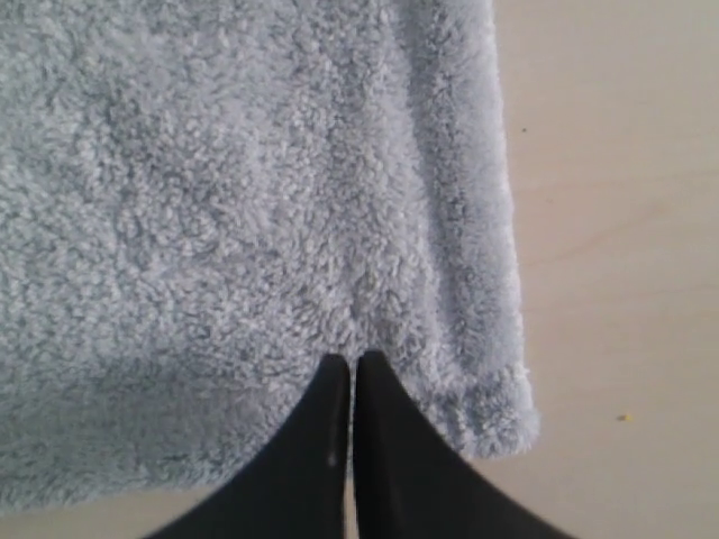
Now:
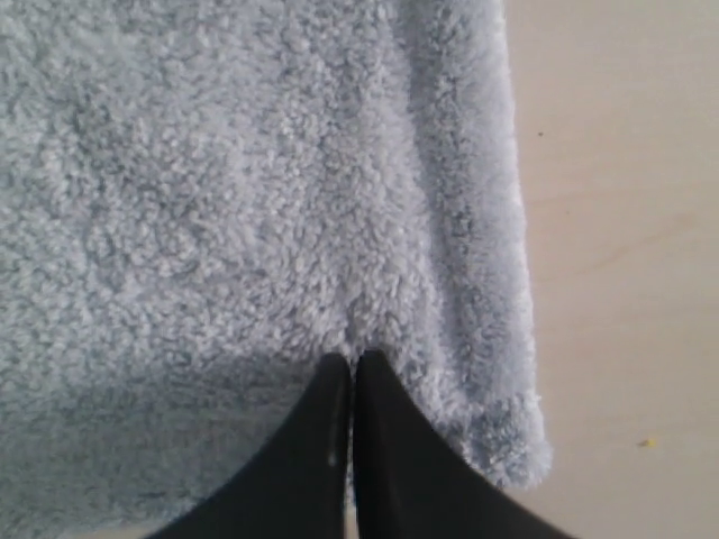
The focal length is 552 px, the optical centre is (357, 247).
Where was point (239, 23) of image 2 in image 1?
[256, 25]
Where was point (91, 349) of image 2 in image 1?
[120, 323]
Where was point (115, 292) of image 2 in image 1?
[142, 270]
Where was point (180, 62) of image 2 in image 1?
[203, 60]
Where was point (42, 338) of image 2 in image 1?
[75, 312]
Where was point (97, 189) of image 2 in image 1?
[126, 175]
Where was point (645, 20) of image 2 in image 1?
[620, 26]
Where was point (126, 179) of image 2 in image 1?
[153, 166]
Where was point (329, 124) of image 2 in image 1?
[336, 117]
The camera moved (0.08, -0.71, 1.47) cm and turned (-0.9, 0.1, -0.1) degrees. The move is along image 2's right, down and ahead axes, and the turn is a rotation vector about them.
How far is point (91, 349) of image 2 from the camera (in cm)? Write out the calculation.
In image 1: (120, 323)
Lens distortion: small
Without the rotation = (120, 323) rotated by (0.9, -0.1, 0.1) degrees = (119, 314)
Disparity in y = 314 − 349 = -35 px
Pixels from centre = 314 − 247 = 67 px
Depth = (focal length × move down − pixels from centre × move ahead) / disparity = (552 × (-0.71) − 67 × 1.47) / (-35) = (-391.92 − 98.49) / (-35) = -490.41 / (-35) = 14.0 cm
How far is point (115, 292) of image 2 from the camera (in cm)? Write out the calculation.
In image 1: (142, 270)
Lens distortion: small
Without the rotation = (142, 270) rotated by (0.9, -0.1, 0.1) degrees = (141, 261)
Disparity in y = 261 − 292 = -31 px
Pixels from centre = 261 − 247 = 14 px
Depth = (focal length × move down − pixels from centre × move ahead) / disparity = (552 × (-0.71) − 14 × 1.47) / (-31) = (-391.92 − 20.58) / (-31) = -412.5 / (-31) = 13.3 cm
